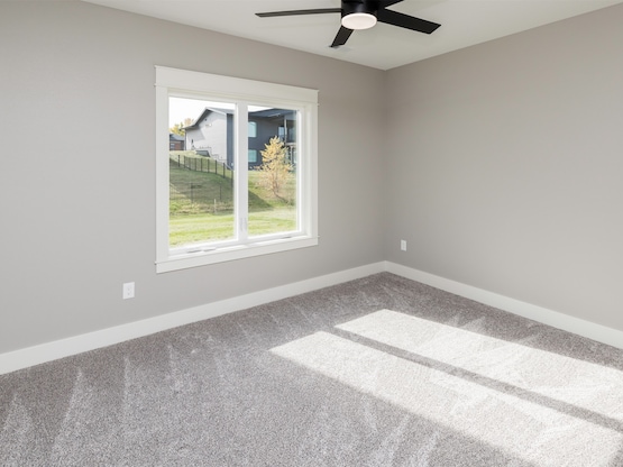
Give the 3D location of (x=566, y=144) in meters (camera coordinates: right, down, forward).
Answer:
(2.01, -0.70, 3.10)

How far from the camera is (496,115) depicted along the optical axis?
358 centimetres

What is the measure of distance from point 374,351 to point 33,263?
2.38m

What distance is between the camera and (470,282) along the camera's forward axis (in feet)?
13.0

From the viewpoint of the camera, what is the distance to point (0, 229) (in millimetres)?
2558

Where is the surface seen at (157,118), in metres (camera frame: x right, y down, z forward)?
(-1.18, -0.88, 3.11)

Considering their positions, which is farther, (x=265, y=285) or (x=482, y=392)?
(x=265, y=285)

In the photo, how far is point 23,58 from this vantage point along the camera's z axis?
256 cm

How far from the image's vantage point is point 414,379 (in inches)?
97.5

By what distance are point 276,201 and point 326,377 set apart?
80.5 inches

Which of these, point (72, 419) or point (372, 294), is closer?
point (72, 419)

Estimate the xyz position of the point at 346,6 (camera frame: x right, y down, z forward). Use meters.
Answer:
(0.20, -1.27, 2.23)

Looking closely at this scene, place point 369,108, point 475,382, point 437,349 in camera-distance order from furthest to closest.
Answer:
point 369,108 > point 437,349 > point 475,382

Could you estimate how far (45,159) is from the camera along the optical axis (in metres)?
2.67

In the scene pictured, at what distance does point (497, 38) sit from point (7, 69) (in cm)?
371

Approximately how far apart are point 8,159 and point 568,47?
4012 millimetres

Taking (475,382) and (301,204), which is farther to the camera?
(301,204)

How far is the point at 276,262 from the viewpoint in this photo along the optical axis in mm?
3969

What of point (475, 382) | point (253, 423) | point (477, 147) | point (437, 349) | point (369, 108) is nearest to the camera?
point (253, 423)

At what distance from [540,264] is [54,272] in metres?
3.74

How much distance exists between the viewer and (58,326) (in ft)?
9.23

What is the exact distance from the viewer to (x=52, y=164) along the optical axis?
8.86ft

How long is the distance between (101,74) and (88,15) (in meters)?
0.38
